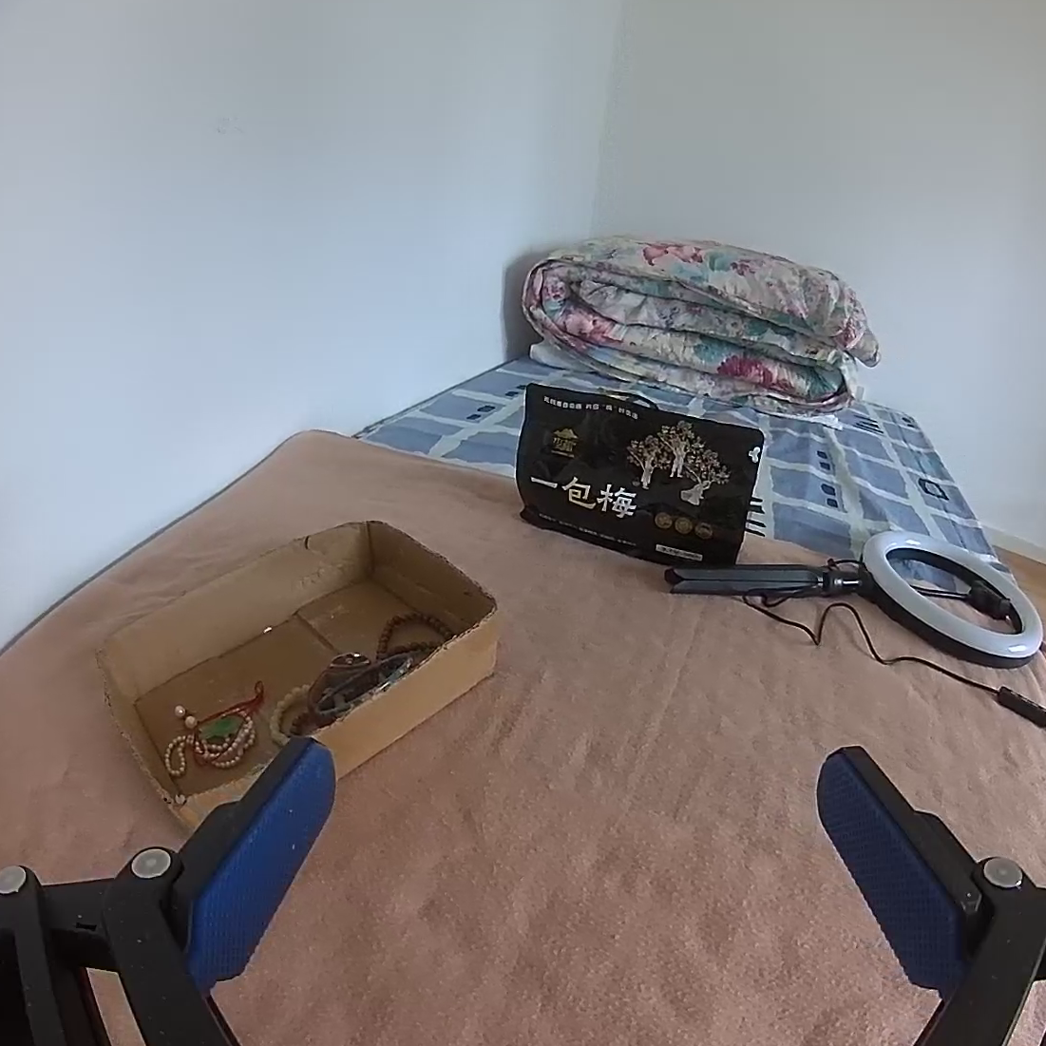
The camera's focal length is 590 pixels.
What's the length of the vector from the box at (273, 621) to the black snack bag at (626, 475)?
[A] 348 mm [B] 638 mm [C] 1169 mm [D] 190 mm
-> [A] 348 mm
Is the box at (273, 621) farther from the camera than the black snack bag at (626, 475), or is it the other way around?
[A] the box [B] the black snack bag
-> [B] the black snack bag
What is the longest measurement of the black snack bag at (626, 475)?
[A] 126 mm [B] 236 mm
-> [B] 236 mm
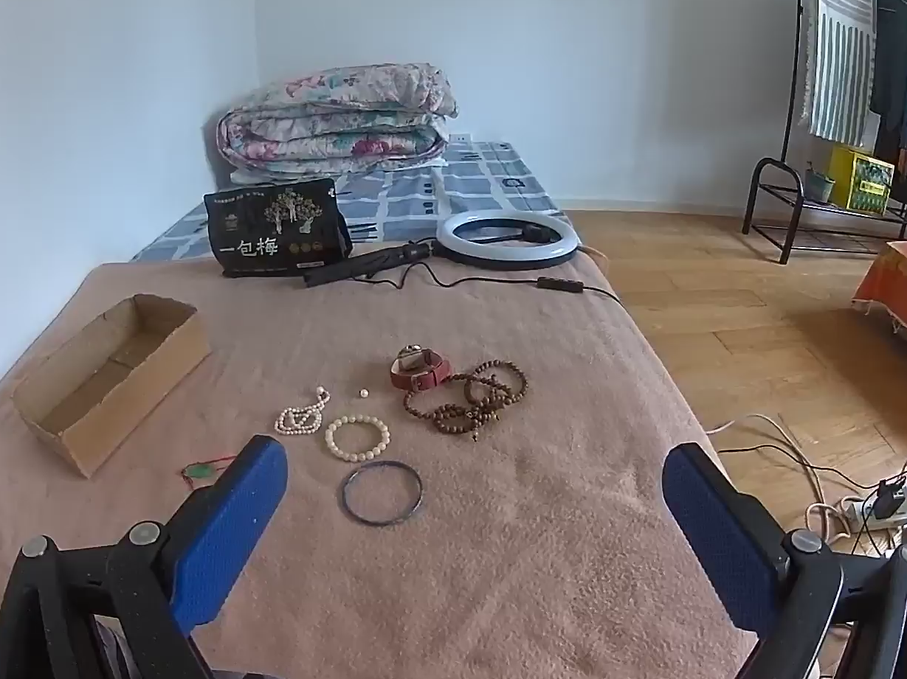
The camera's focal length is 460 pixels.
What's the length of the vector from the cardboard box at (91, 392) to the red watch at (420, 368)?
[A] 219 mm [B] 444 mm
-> [B] 444 mm
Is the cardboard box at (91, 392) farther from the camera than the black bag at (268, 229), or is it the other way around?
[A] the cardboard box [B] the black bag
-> [B] the black bag
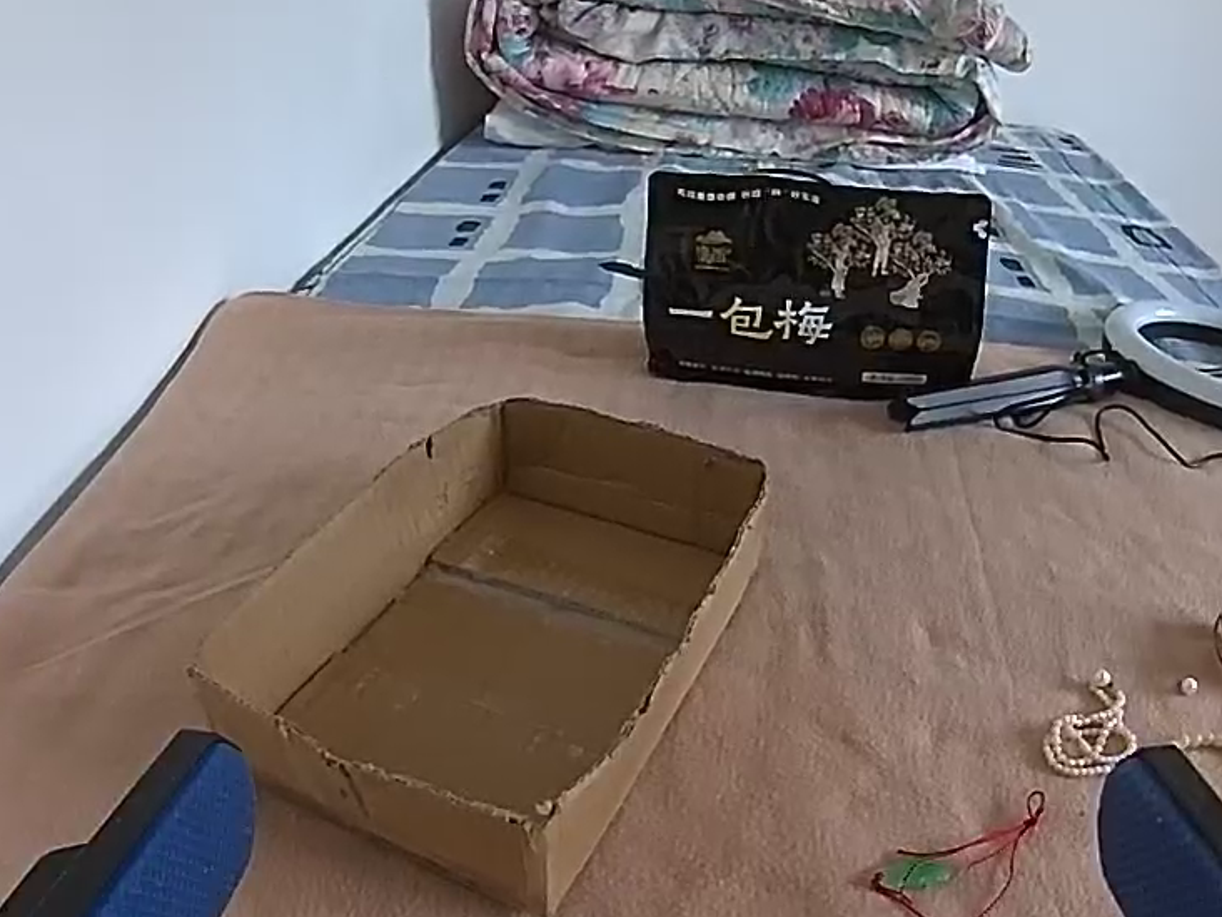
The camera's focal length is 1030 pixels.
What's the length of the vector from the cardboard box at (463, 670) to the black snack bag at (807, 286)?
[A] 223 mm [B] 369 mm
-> [B] 369 mm
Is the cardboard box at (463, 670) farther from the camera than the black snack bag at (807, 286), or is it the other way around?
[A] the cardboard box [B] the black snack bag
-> [B] the black snack bag
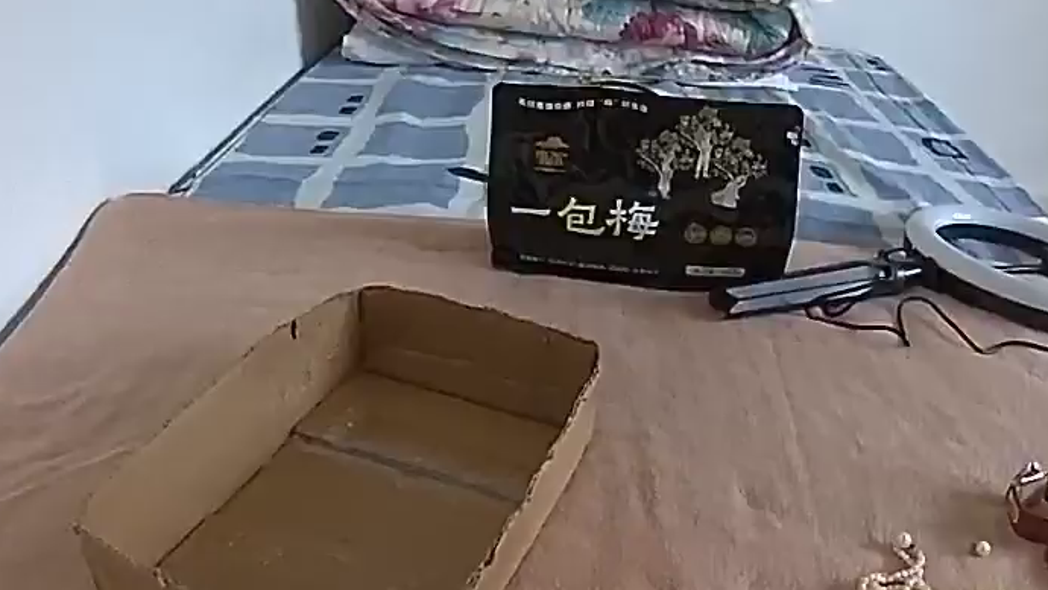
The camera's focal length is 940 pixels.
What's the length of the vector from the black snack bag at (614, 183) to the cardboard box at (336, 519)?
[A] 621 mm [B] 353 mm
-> [B] 353 mm
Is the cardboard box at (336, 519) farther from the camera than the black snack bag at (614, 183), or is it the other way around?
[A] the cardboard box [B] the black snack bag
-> [B] the black snack bag
